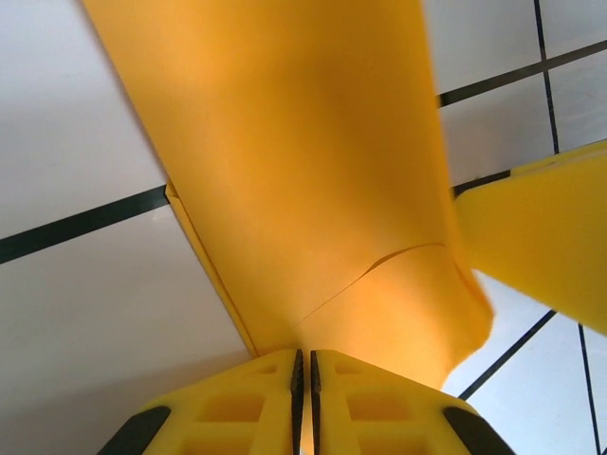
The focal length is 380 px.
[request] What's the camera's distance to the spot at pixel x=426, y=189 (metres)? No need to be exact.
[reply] Maybe 0.12 metres.
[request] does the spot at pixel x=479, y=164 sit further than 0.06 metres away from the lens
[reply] Yes.
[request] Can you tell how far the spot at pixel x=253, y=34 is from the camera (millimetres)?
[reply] Somewhere near 84 millimetres.
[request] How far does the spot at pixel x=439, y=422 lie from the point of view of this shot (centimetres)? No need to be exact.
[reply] That's 6 centimetres.
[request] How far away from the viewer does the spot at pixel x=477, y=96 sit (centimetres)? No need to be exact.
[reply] Maybe 13 centimetres.
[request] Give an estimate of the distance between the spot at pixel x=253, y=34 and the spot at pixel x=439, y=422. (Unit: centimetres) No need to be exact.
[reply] Just about 9 centimetres.
